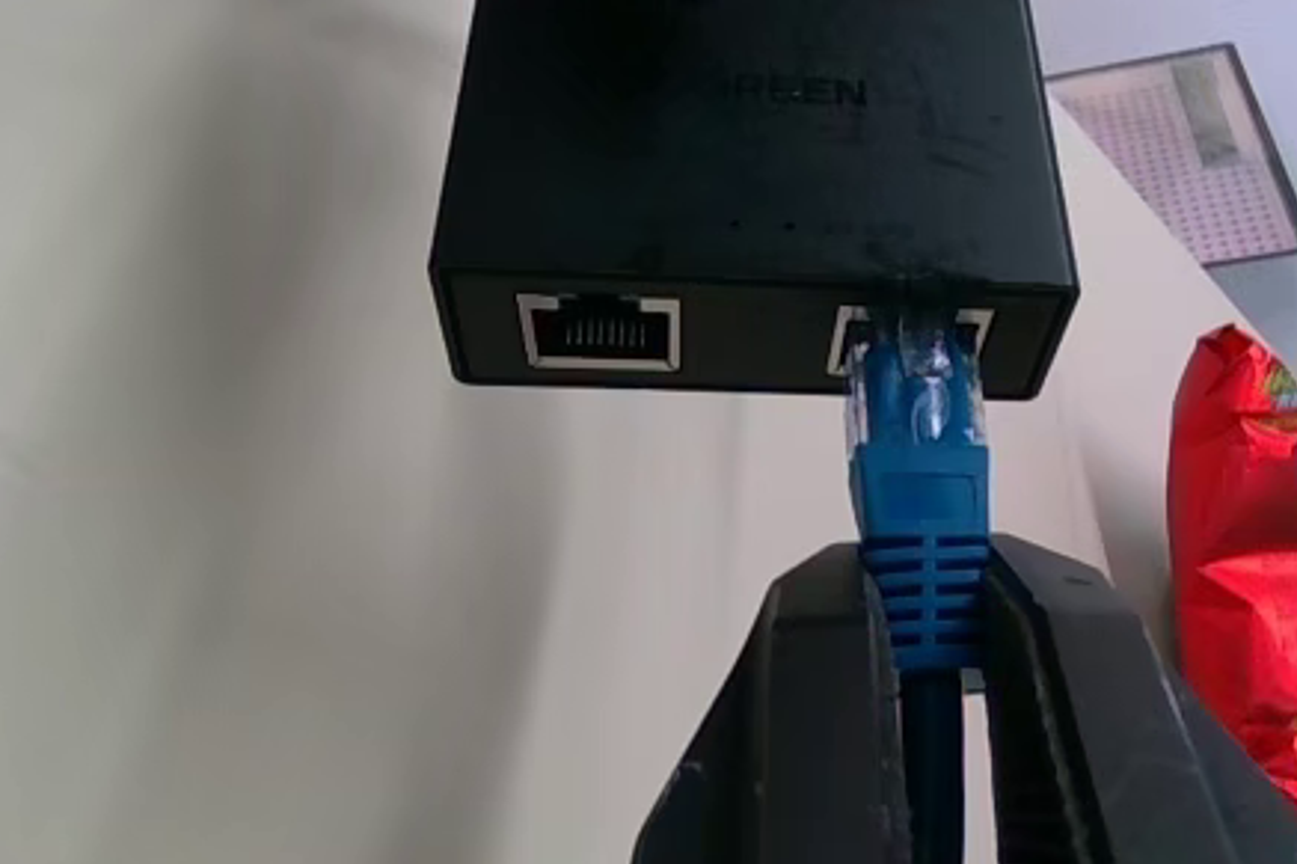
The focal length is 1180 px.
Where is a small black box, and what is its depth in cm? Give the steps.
Location: (752, 161)
Endpoints: (449, 152), (1055, 170)
Size in pixels = sqrt((1055 - 449)^2 + (170 - 152)^2) = 606 px
Real size: about 6.3 cm
Depth = focal length * real size / size in pixels = 1180 * 6.3 / 606 = 12.3 cm
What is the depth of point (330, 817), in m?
0.17
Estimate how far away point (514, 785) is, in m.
0.20
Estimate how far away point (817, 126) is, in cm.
12.3
